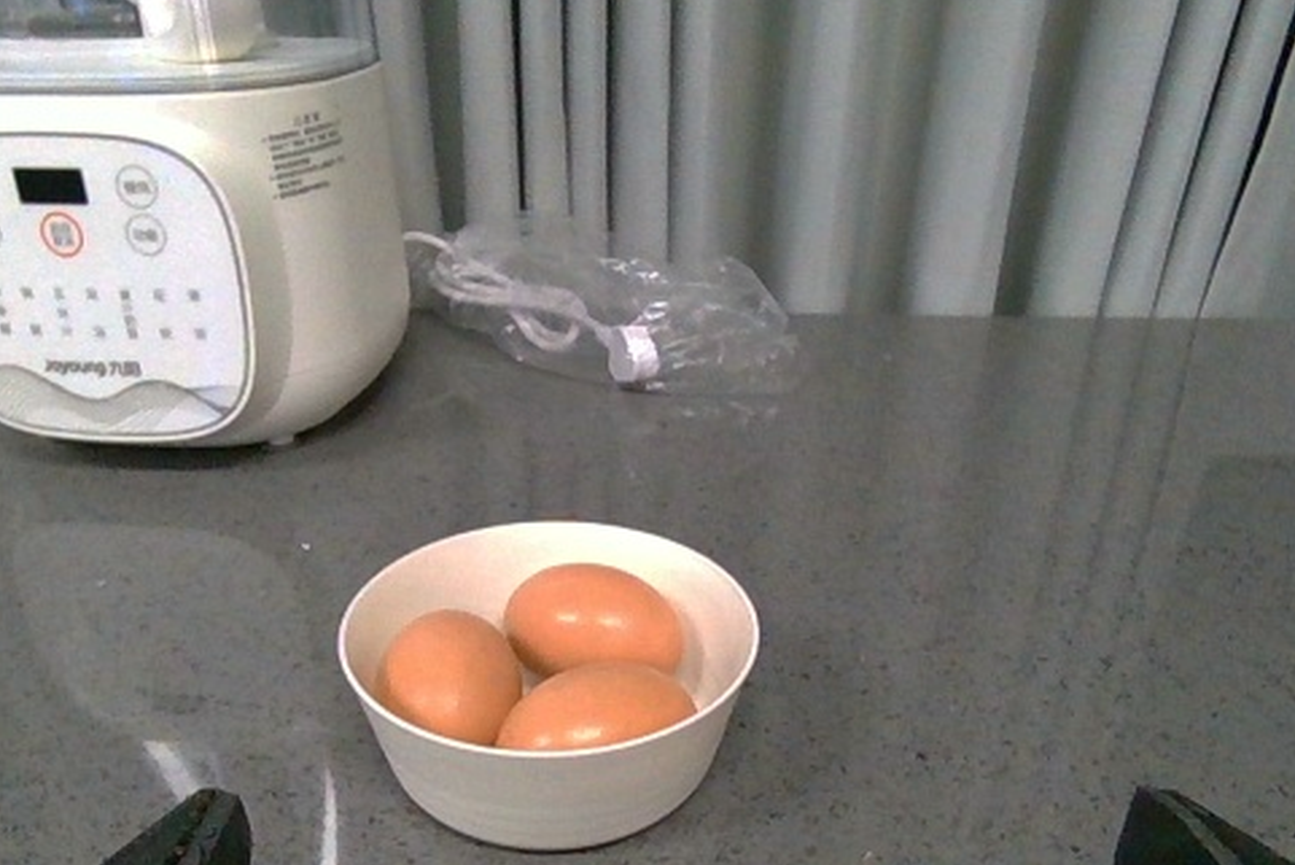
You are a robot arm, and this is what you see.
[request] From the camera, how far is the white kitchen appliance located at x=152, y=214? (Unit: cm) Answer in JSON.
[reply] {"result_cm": 43.5}
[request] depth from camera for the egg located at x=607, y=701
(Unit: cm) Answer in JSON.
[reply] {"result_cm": 27.9}
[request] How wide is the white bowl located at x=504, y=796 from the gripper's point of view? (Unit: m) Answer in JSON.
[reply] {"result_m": 0.110}
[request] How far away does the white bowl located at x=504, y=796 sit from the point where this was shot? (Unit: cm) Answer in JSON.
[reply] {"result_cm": 27.0}
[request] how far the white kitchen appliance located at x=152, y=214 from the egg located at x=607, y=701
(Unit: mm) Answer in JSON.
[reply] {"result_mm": 300}
